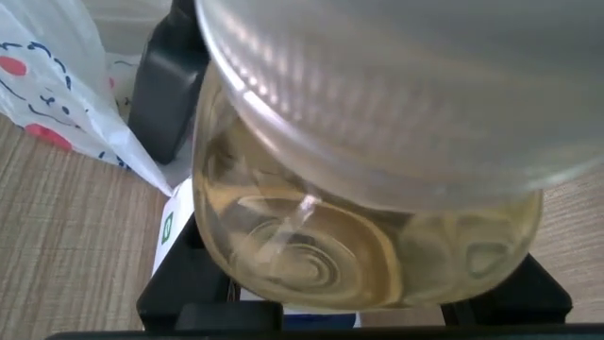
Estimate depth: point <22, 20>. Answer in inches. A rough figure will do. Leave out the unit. 6
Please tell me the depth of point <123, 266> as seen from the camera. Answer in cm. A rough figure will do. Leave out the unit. 17
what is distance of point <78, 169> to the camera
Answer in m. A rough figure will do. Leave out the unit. 0.19
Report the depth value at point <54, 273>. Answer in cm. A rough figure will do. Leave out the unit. 16
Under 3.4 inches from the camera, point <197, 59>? no
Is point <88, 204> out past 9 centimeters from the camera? yes
